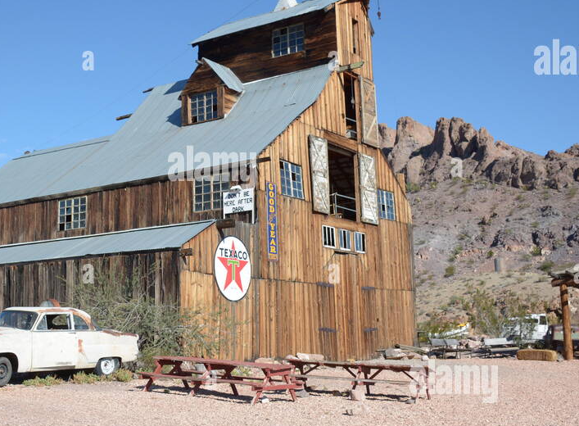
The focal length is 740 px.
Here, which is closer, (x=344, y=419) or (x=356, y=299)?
(x=344, y=419)

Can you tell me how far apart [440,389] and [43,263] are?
13325 mm

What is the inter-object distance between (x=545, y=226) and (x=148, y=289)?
6499 cm

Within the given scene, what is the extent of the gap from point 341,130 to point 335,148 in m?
0.88

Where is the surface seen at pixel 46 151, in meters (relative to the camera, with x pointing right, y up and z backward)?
(-11.85, 2.98, -35.34)

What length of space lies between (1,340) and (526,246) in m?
68.4

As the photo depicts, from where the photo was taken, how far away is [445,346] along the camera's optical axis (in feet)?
103

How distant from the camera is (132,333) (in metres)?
19.8

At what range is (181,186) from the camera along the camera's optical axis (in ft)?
81.8

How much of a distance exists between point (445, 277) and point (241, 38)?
150ft

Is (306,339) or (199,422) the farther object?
(306,339)

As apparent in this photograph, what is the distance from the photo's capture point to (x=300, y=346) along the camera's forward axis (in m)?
24.9

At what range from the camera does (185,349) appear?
1999 cm

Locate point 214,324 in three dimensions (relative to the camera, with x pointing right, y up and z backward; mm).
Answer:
(-2145, -3205, -21297)

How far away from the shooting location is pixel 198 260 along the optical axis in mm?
21076

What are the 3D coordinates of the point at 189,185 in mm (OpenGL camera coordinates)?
(-3358, 924, -24809)

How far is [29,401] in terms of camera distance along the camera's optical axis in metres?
13.1

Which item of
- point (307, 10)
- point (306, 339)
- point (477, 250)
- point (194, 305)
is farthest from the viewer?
point (477, 250)

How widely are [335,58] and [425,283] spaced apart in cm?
4404

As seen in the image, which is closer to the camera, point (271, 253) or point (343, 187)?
point (271, 253)

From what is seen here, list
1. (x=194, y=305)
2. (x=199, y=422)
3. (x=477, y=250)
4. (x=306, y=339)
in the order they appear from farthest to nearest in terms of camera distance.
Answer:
(x=477, y=250), (x=306, y=339), (x=194, y=305), (x=199, y=422)

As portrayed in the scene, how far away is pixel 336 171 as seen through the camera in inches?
1266

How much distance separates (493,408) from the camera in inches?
566
